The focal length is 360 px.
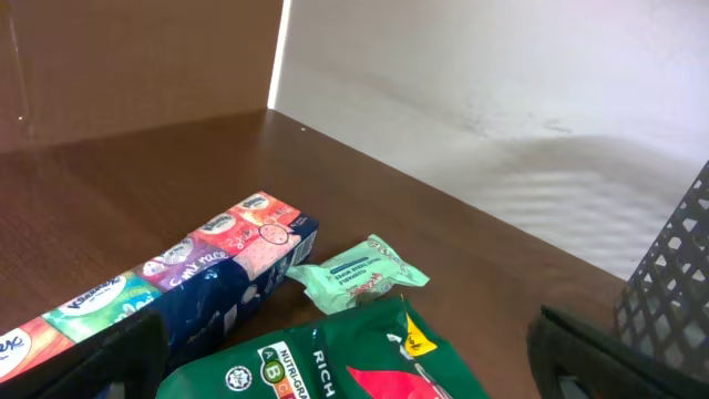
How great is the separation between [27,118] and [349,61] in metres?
0.466

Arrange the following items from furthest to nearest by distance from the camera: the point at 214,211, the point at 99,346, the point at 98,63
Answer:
the point at 98,63 → the point at 214,211 → the point at 99,346

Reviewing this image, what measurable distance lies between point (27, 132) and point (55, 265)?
0.219 m

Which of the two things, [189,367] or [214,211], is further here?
[214,211]

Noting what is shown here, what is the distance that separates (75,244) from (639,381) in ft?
1.297

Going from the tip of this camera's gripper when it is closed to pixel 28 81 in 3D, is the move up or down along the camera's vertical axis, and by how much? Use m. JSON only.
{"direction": "up", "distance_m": 0.165}

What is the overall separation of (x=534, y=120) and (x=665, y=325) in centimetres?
35.0

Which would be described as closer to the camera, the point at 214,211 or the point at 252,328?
the point at 252,328

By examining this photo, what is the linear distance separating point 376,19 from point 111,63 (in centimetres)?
40.1

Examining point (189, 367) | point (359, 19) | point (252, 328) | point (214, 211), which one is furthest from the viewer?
point (359, 19)

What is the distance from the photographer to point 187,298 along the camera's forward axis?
0.767ft

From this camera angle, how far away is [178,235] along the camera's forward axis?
0.364 metres

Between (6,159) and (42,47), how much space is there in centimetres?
12.9

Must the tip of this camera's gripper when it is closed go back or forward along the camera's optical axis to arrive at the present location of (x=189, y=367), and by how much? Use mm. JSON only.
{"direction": "forward", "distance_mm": 83}

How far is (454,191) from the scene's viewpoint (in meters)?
0.629

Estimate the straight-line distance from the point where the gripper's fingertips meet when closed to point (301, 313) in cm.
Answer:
24.2

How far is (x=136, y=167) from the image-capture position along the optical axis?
44.4 cm

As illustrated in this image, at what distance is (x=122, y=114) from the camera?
0.497 meters

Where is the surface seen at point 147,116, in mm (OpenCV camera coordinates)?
(-310, -124, 531)

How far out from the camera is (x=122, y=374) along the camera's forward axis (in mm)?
77

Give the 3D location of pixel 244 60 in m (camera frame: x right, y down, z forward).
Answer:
(-0.202, -0.253, 0.647)

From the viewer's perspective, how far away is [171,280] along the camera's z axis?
0.240 m

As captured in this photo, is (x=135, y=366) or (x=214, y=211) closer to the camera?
(x=135, y=366)

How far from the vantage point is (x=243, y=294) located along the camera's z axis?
0.273 m

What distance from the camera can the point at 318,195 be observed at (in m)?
0.506

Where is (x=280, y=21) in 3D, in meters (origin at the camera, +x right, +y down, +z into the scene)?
(-0.144, -0.342, 0.684)

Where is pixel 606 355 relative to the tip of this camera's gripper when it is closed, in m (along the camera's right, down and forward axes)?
(0.050, -0.003, -0.025)
